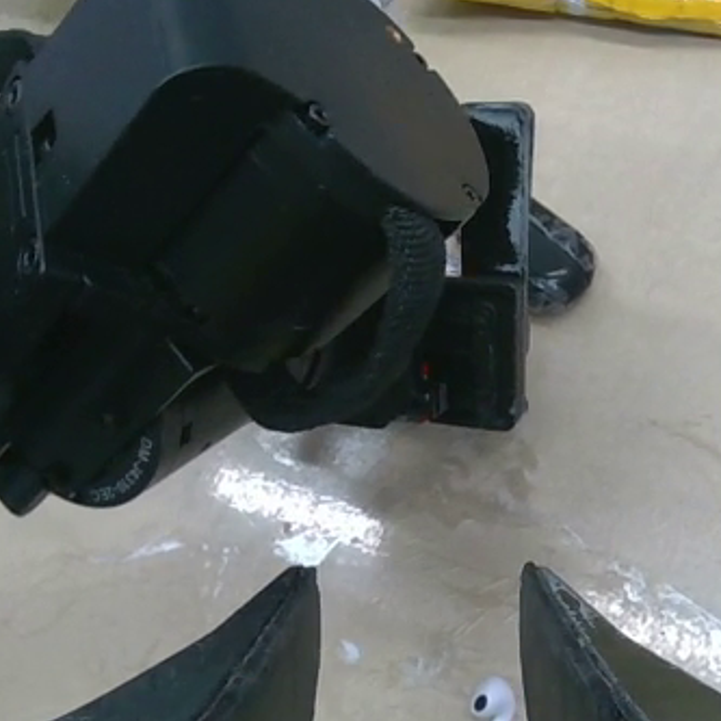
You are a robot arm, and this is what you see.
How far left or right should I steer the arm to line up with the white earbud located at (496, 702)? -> Right 2.8 centimeters
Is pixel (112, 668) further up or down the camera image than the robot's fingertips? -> Down
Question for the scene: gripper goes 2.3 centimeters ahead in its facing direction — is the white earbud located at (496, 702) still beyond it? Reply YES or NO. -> YES
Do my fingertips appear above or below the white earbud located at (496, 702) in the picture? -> Above
